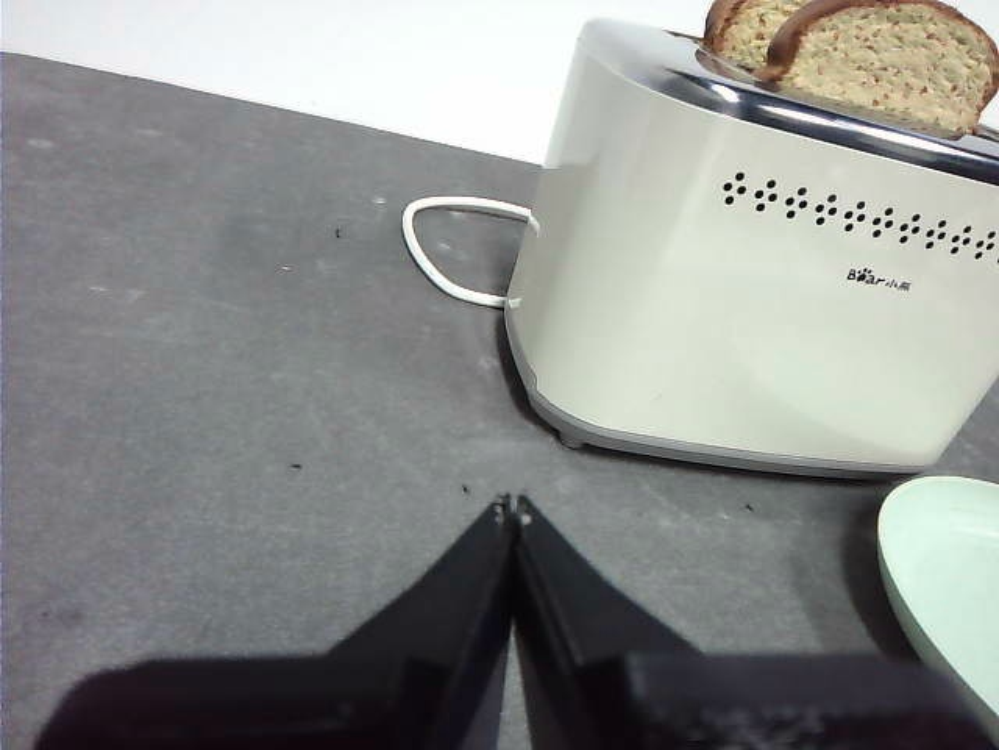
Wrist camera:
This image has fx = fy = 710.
Operator: To come at the toaster from its side facing away from the gripper, should you approach it from its left or right, in the camera's view?
Robot: Right
Operator: After the wrist spins the camera 360 degrees about its viewing axis, where does the toaster appear, left or right?
Robot: Right
